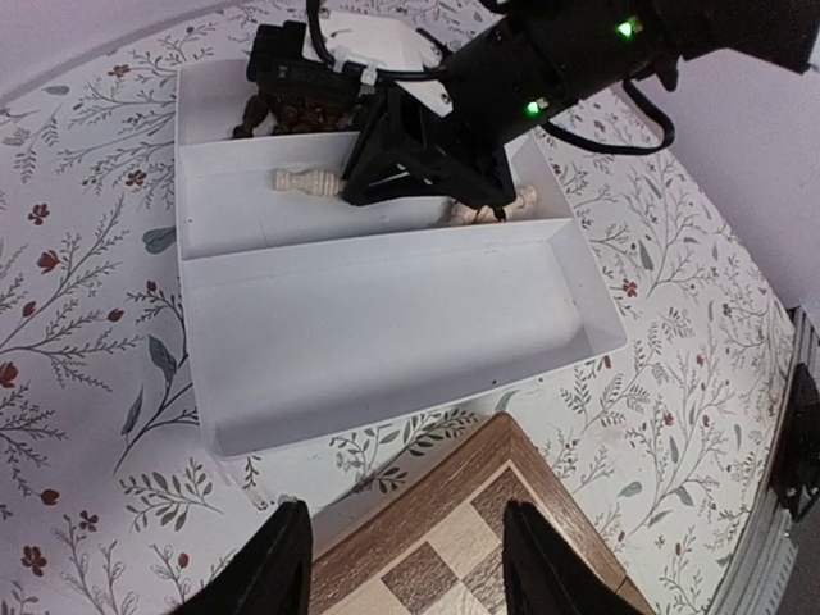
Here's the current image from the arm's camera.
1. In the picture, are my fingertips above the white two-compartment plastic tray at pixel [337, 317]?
no
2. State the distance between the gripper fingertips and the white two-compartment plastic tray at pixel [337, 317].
approximately 6.7 in
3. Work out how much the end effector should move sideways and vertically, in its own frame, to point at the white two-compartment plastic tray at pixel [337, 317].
1.6 in to the left, 1.2 in down
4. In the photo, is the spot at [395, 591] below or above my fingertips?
below
